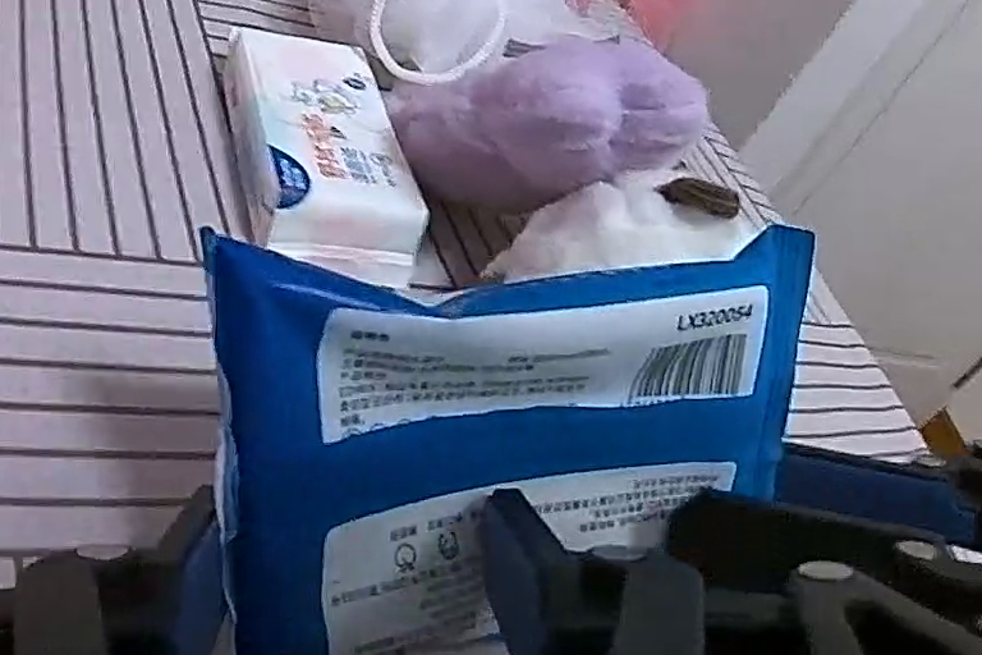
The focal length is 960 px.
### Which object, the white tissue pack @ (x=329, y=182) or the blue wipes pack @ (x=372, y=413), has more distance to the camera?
the white tissue pack

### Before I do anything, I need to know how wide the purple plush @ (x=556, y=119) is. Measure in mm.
35 mm

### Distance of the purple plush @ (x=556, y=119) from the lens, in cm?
21 cm

